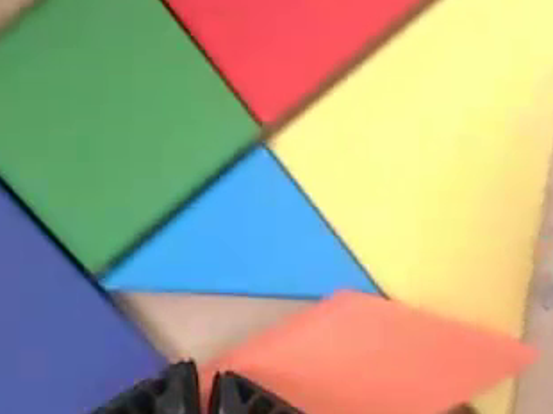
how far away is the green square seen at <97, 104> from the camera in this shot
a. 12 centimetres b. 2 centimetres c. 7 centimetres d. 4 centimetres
a
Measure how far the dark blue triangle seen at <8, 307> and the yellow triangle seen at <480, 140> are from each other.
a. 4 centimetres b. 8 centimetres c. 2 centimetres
b
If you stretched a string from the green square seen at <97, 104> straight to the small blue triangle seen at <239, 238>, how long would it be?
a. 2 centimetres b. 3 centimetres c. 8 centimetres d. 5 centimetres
b
